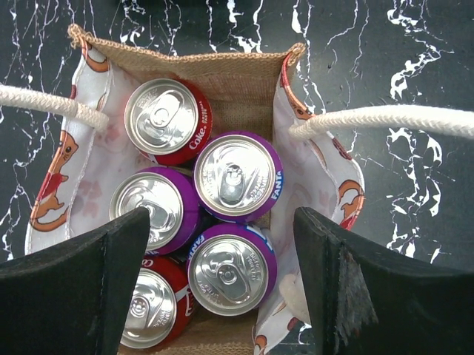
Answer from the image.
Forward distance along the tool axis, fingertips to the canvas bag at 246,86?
105 mm

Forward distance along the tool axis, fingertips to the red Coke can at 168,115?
80 mm

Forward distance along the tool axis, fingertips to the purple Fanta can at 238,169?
45 mm

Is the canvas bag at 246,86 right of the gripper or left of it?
right

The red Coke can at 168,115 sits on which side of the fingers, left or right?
left

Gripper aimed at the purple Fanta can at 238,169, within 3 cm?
yes

